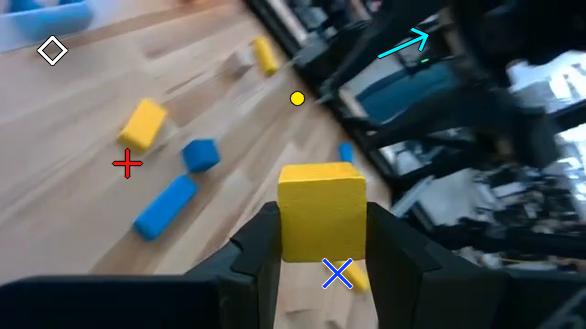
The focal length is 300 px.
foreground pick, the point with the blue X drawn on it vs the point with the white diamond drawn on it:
point with the white diamond drawn on it
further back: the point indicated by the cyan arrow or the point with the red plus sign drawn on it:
point with the red plus sign drawn on it
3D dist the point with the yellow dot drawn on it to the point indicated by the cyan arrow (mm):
445
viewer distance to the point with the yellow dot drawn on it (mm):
627
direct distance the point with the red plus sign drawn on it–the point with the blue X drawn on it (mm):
351
